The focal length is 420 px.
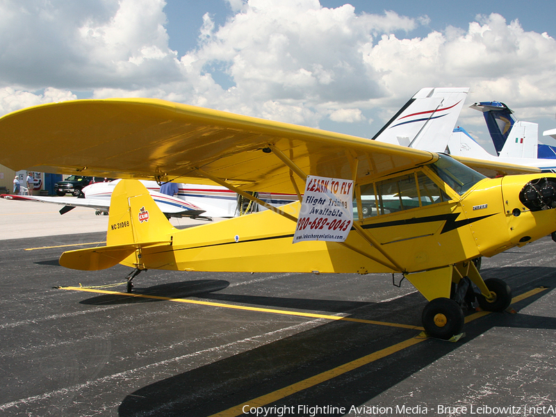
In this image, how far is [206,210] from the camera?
16360 mm

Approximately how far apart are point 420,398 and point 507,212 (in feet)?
7.81

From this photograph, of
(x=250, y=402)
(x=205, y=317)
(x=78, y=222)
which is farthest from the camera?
(x=78, y=222)

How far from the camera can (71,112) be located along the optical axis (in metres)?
2.65

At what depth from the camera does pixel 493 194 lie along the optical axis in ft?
15.5

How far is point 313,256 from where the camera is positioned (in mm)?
5766

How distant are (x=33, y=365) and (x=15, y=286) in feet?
14.4

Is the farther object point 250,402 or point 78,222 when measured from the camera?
point 78,222

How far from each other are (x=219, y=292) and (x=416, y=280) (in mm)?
3617

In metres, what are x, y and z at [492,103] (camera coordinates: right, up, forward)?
(16.14, 7.92, 31.67)

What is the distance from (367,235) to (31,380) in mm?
3713

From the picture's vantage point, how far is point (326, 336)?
4.94 meters

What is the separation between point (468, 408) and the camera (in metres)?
3.18

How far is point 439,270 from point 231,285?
417 centimetres

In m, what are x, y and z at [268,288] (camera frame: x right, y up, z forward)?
(-0.17, -1.45, 7.75)

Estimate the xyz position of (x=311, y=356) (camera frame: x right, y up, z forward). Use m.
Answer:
(0.34, -1.51, 4.34)

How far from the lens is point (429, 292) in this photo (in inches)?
193

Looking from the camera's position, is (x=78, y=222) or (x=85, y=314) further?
(x=78, y=222)

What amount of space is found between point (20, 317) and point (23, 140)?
161 inches

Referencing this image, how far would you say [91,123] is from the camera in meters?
2.87

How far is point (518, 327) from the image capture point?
16.5 ft

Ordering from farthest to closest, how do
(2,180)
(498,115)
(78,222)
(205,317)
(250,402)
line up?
(2,180) > (498,115) > (78,222) > (205,317) > (250,402)

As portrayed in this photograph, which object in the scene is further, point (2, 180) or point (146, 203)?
point (2, 180)
